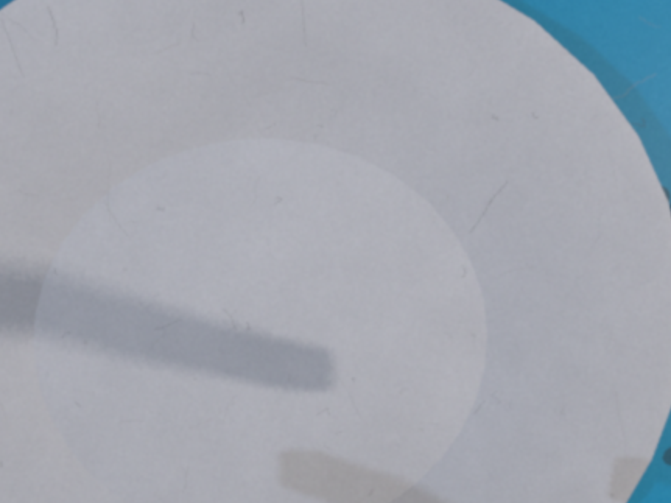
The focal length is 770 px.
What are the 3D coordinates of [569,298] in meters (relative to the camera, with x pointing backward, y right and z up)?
(-0.174, 0.051, -0.010)

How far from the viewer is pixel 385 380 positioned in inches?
7.31

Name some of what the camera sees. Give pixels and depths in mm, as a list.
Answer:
- plate (252, 285): 173 mm

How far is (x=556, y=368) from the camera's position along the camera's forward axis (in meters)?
0.182

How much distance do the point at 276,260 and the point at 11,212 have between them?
5.7cm

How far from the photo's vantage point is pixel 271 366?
0.594 feet

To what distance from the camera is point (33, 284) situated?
0.547 feet

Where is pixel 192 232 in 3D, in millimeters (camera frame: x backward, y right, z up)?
(-167, -31, 4)

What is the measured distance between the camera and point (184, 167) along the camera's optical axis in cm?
16.1

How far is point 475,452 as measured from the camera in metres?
0.193

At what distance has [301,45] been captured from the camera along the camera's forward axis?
0.482 feet

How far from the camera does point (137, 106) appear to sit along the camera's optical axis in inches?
5.91
